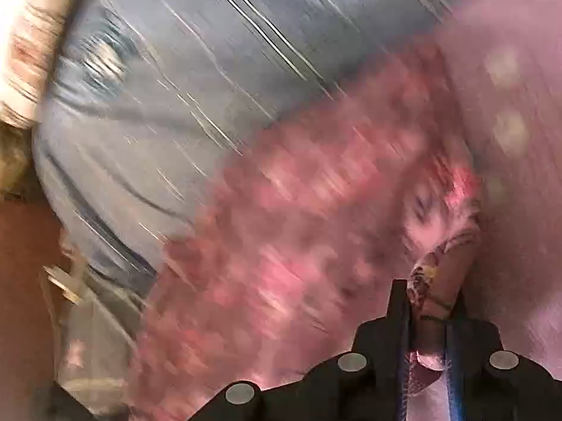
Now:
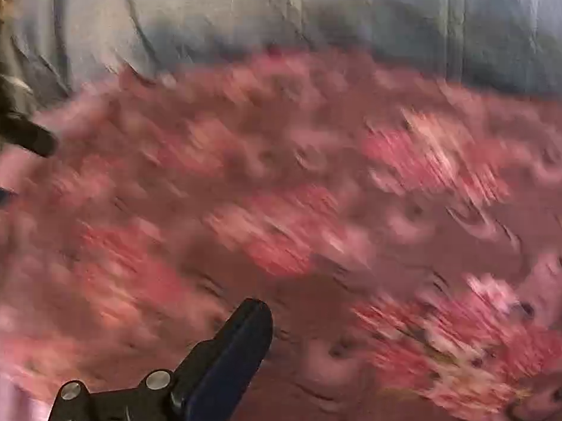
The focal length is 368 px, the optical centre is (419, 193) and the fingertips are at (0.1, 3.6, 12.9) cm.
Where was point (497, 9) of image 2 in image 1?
[310, 26]
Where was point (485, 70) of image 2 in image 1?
[344, 65]
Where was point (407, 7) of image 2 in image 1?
[268, 76]
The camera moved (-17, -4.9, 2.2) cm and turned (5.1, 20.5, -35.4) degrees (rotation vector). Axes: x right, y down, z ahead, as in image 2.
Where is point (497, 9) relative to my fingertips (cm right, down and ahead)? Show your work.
Same point in image 1: (310, 26)
Lens distortion: large, but it has little effect on this depth
With the camera's turn undone = (310, 26) rotated by (-5.1, -20.5, 35.4) degrees = (289, -31)
Parallax in x = 289 − 497 = -208 px
Pixels from centre = 289 − 419 = -130 px
Depth = (focal length × move right − pixels from centre × move ahead) / parallax = (368 × (-17) − (-130) × 2.2) / (-208) = (-6256 − (-286)) / (-208) = -5970 / (-208) = 28.7 cm
Right of the camera ≈ 6.8 cm
Down from the camera ≈ -16.1 cm
From the fingertips = (right, down, depth) − fingertips = (6.8, -16.1, 28.7) − (0.1, 3.6, 12.9) = (6.7, -19.7, 15.8) cm
Between the fingers? no
